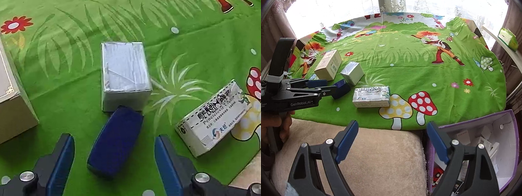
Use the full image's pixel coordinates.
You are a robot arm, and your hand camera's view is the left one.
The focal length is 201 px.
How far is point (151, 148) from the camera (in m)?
0.155
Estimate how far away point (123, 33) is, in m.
0.213
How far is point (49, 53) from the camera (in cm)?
19.2
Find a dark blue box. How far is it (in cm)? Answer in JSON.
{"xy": [115, 145], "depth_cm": 12.7}
